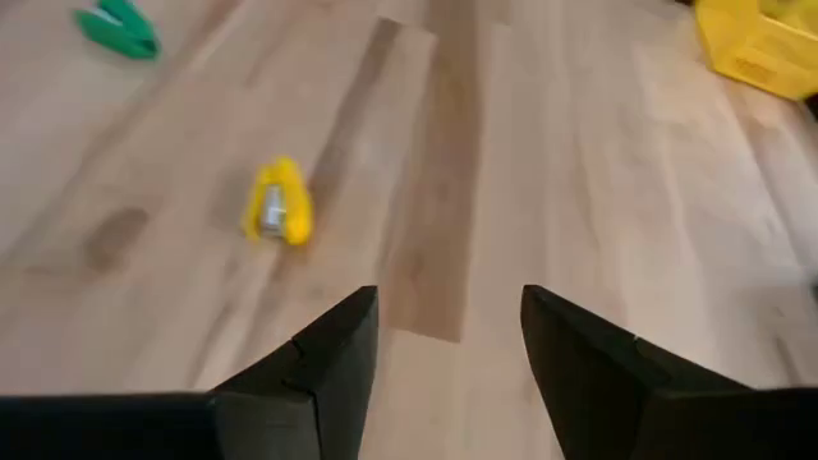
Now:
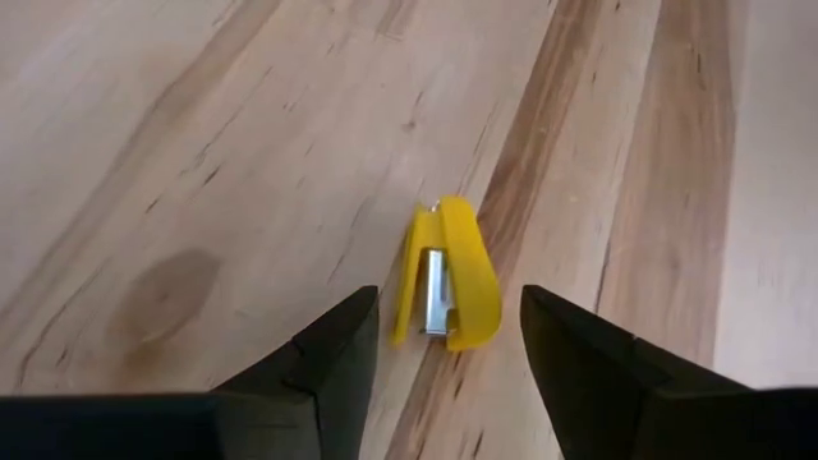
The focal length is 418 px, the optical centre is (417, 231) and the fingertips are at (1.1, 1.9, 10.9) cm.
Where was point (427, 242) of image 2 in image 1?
[267, 180]
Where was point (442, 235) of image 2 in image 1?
[278, 176]
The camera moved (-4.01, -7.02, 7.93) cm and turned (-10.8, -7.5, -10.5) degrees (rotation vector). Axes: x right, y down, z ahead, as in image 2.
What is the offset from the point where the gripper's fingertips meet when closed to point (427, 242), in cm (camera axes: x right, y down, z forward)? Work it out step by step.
Same point in image 1: (267, 180)
Lens distortion: small
Without the rotation = (267, 180) rotated by (10.8, 7.5, 10.5) degrees = (340, 79)
Parallax in y = 79 - 242 = -163 px
Pixels from centre = 79 - 231 = -152 px
Depth = (focal length * move down - pixels from centre * move ahead) / parallax = (418 * (-7.02) - (-152) * 7.93) / (-163) = (-2934.36 - (-1205.36)) / (-163) = -1729 / (-163) = 10.6 cm
Right of the camera = (x - centre x) * depth / focal length = (427 - 417) * 10.6 / 418 = 0.3 cm
Down from the camera = (y - centre y) * depth / focal length = (242 - 231) * 10.6 / 418 = 0.3 cm
Offset = (right, down, depth) - fingertips = (0.3, 0.3, 10.6) - (1.1, 1.9, 10.9) = (-0.8, -1.6, -0.3) cm
Between the fingers? maybe
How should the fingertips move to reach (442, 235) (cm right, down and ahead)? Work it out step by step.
Same point in image 1: (278, 176)
Lens distortion: small
Without the rotation = (278, 176) rotated by (10.8, 7.5, 10.5) degrees = (351, 76)
Parallax in y = 76 - 235 = -159 px
Pixels from centre = 76 - 231 = -155 px
Depth = (focal length * move down - pixels from centre * move ahead) / parallax = (418 * (-7.02) - (-155) * 7.93) / (-159) = (-2934.36 - (-1229.15)) / (-159) = -1705.21 / (-159) = 10.7 cm
Right of the camera = (x - centre x) * depth / focal length = (442 - 417) * 10.7 / 418 = 0.6 cm
Down from the camera = (y - centre y) * depth / focal length = (235 - 231) * 10.7 / 418 = 0.1 cm
Offset = (right, down, depth) - fingertips = (0.6, 0.1, 10.7) - (1.1, 1.9, 10.9) = (-0.5, -1.8, -0.2) cm
Between the fingers? maybe
